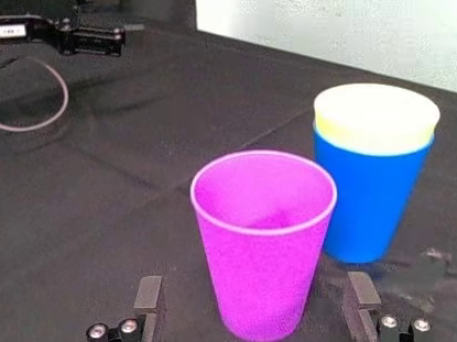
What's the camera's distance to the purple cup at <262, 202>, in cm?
Maybe 22.9 centimetres.

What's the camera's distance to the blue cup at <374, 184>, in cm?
Maybe 22.1 centimetres.

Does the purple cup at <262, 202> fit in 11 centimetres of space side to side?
Yes.

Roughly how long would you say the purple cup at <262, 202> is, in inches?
3.6 inches, roughly.

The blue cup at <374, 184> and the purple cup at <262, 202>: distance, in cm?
They're about 5.8 centimetres apart.

